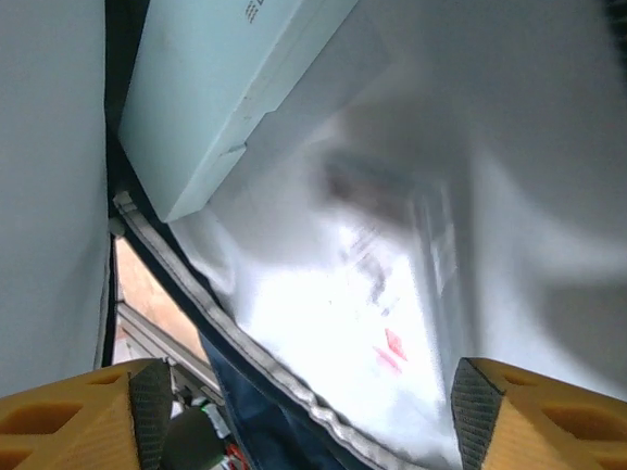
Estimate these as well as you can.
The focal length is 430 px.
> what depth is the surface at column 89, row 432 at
It's 2.5 inches away.
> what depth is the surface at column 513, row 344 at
It's 5.3 inches away.
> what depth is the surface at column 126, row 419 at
It's 3.0 inches away.
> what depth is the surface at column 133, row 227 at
It's 10.2 inches away.
